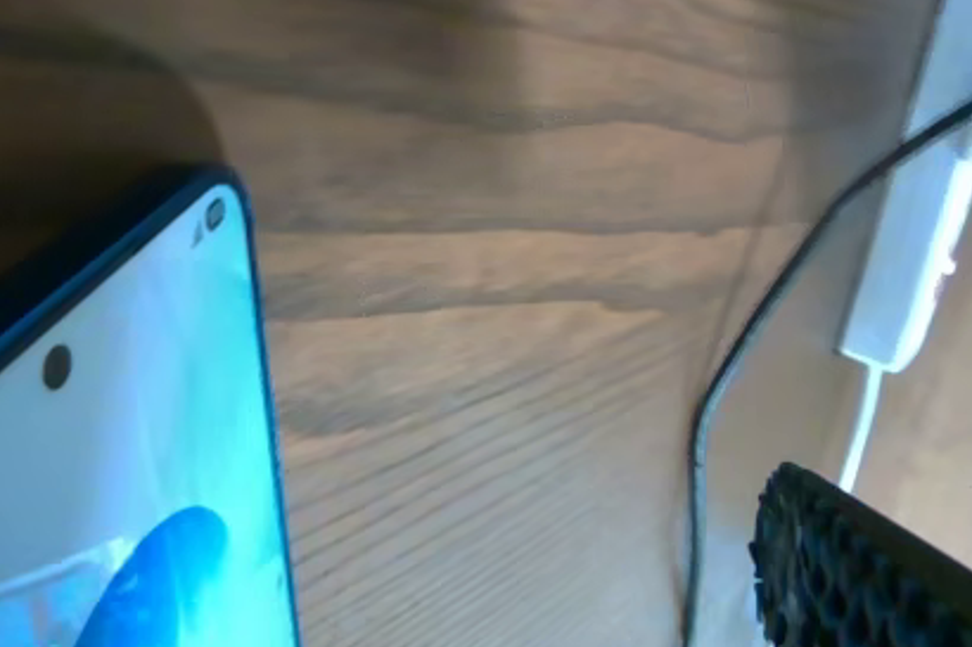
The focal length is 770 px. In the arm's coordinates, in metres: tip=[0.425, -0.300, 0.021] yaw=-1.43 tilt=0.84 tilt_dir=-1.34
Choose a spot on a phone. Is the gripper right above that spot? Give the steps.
Phone: at (43, 520)
Where the gripper would land: (284, 404)
Error right in the picture ≈ -0.038 m
Error up in the picture ≈ 0.011 m (measured in the arm's xy plane; from this camera angle, the point appears below the landing spot)
Picture right, in the arm's axes = (cos(yaw), sin(yaw)) = (cos(-1.43), sin(-1.43)) = (0.140, -0.990)
Picture up, in the arm's axes = (-sin(yaw), cos(yaw)) = (0.990, 0.140)
Move = error right × picture right + error up × picture up = -0.038 × (0.140, -0.990) + 0.011 × (0.990, 0.140) = (0.006, 0.039) m
New position = tip + move = (0.425, -0.300) + (0.006, 0.039) = (0.431, -0.261) m
Distance to move = √(0.006² + 0.039²) = 0.039 m
Lined up (within 0.02 m)? 0.039 ≥ 0.02, so no
